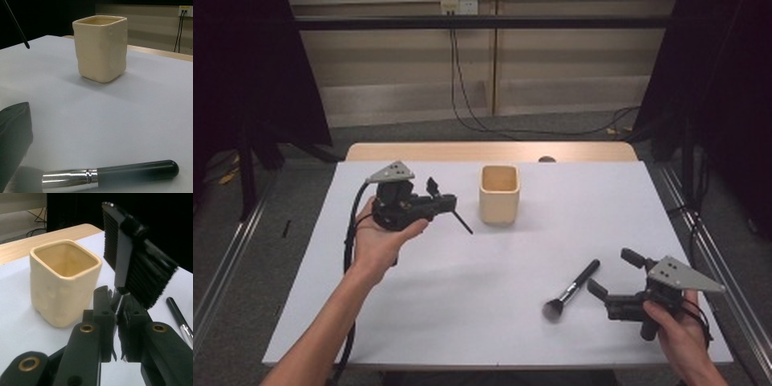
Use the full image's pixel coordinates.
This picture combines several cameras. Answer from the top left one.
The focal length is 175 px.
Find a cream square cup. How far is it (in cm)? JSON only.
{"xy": [102, 47], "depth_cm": 29.3}
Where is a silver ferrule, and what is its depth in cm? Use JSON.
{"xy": [69, 180], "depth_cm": 16.1}
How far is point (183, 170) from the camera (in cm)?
17.8
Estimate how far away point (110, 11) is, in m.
1.624
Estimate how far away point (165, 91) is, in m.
0.304
